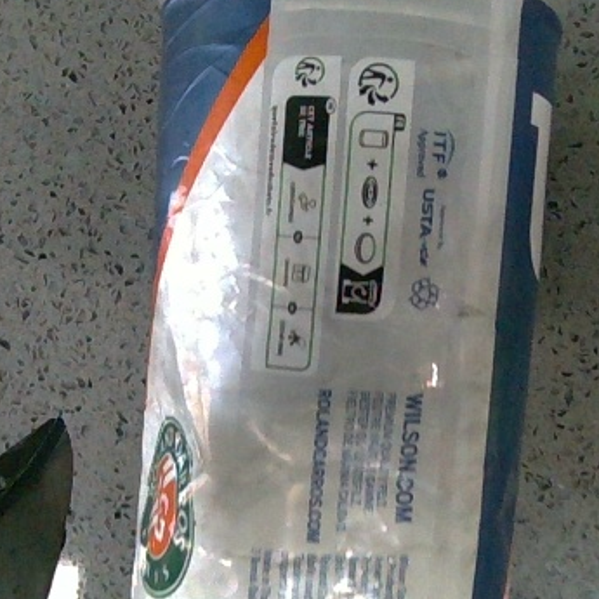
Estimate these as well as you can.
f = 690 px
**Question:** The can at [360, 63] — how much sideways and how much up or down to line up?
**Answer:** 0.1 centimetres to the right, then 4.9 centimetres up

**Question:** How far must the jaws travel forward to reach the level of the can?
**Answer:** 2.2 centimetres

